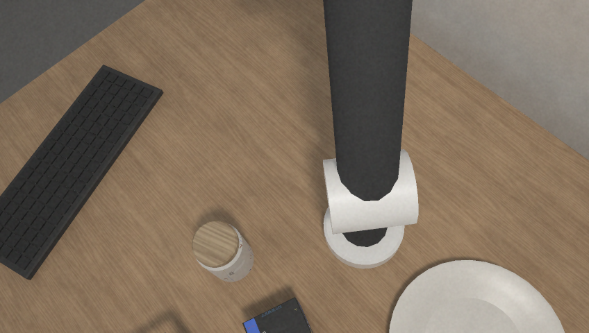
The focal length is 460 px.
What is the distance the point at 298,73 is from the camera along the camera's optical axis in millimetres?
783

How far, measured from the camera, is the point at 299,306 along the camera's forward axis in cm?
56.2

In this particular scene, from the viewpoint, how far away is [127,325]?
64.2cm

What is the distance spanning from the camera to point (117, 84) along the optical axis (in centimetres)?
79.1

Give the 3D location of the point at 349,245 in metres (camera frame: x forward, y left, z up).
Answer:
(0.621, -0.074, -0.108)

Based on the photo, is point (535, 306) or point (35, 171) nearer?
point (535, 306)

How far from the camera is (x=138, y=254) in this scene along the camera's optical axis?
68.2 centimetres

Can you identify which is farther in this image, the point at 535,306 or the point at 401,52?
the point at 535,306

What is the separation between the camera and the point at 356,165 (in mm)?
436

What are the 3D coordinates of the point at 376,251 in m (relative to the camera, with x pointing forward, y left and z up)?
(0.614, -0.109, -0.114)

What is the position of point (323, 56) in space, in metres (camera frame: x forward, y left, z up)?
(0.792, -0.050, 0.190)

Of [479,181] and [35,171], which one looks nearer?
[479,181]

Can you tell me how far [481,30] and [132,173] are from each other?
0.635 meters

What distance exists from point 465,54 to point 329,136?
33.9 cm

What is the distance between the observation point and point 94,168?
72.8 centimetres

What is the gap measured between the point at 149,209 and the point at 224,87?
239 mm

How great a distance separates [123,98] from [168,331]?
1.282 ft

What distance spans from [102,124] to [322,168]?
0.373 metres

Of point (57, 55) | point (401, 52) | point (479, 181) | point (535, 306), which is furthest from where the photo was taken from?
point (57, 55)

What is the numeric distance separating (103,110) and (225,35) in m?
0.250

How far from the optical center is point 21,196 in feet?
2.367

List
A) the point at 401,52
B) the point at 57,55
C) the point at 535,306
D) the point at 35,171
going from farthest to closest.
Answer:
the point at 57,55
the point at 35,171
the point at 535,306
the point at 401,52

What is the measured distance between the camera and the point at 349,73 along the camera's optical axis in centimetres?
35.5
